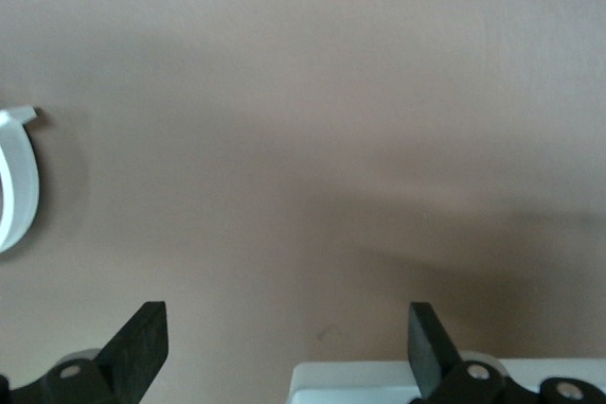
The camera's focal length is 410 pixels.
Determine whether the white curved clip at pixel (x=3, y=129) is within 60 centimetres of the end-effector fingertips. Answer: Yes.
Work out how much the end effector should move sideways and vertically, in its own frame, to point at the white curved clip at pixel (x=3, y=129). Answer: Left: 20.1 centimetres; up: 8.0 centimetres.
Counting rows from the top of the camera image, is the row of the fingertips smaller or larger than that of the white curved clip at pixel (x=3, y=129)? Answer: Larger.
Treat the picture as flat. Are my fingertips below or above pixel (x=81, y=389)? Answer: Above.
